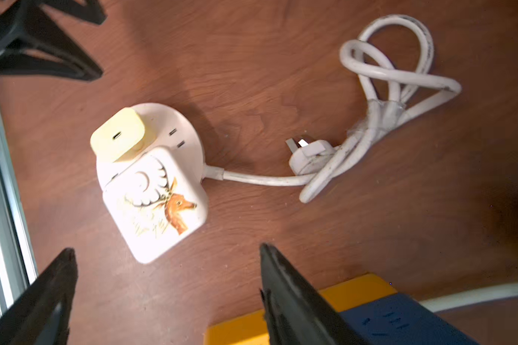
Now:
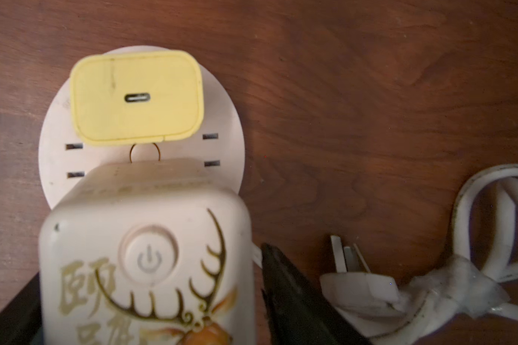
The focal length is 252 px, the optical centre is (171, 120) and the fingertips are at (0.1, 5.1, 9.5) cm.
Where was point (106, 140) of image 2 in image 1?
[118, 159]
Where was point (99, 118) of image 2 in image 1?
[109, 152]
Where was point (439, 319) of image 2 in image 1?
[364, 145]
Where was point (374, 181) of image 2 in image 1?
[294, 92]
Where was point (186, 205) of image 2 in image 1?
[144, 159]
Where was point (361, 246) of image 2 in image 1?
[310, 134]
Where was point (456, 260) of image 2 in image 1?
[368, 103]
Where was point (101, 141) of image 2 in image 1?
[117, 161]
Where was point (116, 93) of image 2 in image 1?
[109, 139]
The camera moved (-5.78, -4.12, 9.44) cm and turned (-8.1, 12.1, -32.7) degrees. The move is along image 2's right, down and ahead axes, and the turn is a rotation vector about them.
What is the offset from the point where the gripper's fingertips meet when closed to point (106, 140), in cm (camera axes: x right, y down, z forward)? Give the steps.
Same point in image 1: (118, 159)
Lens distortion: small
Without the rotation = (118, 159) rotated by (8.1, -12.1, 32.7) degrees = (58, 74)
Parallax in y = 74 − 140 = -66 px
Pixels from centre = 74 − 120 = -46 px
Depth = (focal length × move down − pixels from centre × move ahead) ÷ parallax = (252 × (-4.12) − (-46) × 9.44) ÷ (-66) = (-1038.24 − (-434.24)) ÷ (-66) = -604 ÷ (-66) = 9.2 cm
Right of the camera = (x − centre x) × depth ÷ focal length = (106 − 171) × 9.2 ÷ 252 = -2.4 cm
Down from the camera = (y − centre y) × depth ÷ focal length = (140 − 120) × 9.2 ÷ 252 = 0.7 cm
Offset = (right, down, depth) − fingertips = (-2.4, 0.7, 9.2) − (0.1, 5.1, 9.5) = (-2.5, -4.4, -0.3) cm
Would closing now pinch that exact spot? no
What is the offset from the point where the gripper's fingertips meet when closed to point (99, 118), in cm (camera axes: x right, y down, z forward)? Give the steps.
Same point in image 1: (109, 152)
Lens distortion: small, but non-square pixels can throw off triangulation
Depth ≈ 8.5 cm
Right of the camera = (x − centre x) × depth ÷ focal length = (99 − 171) × 8.5 ÷ 252 = -2.4 cm
Down from the camera = (y − centre y) × depth ÷ focal length = (118 − 120) × 8.5 ÷ 252 = -0.1 cm
Offset = (right, down, depth) − fingertips = (-2.4, -0.1, 8.5) − (0.1, 5.1, 9.5) = (-2.5, -5.2, -1.0) cm
Would closing now pinch that exact spot? no
